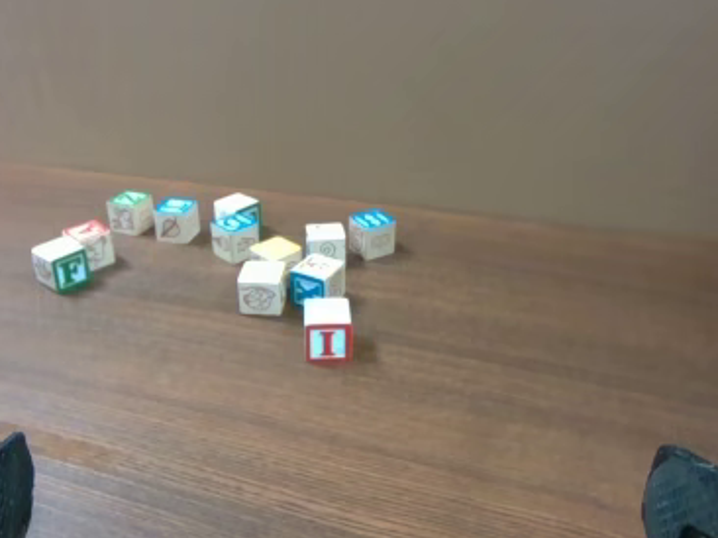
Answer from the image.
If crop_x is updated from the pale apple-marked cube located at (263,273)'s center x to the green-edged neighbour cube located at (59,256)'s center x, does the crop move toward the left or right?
left
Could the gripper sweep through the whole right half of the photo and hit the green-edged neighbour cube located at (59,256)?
no
